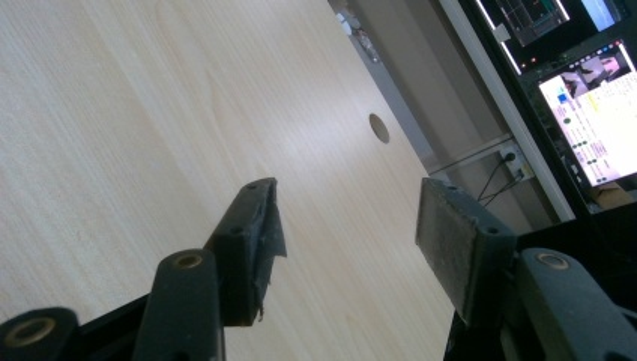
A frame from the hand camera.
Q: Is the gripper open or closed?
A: It is open.
Q: Is the distance from the camera to the point at x=601, y=127 greater than the distance to the point at x=310, y=57? Answer yes or no.
A: Yes.
Q: What is the direct line distance between the point at x=583, y=241 and the lit monitor at x=594, y=83?
A: Best guess: 0.6 metres.
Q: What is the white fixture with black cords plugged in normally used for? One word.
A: Power
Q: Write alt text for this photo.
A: Two dark gripper fingers reach over a bare, light wood-grain tabletop, with lit screens at the upper right.
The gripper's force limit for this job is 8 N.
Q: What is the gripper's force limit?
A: The gripper's force limit is 8 N.
Q: Estimate how far from the lens the lit monitor at x=594, y=83 is.
A: About 1.2 metres.
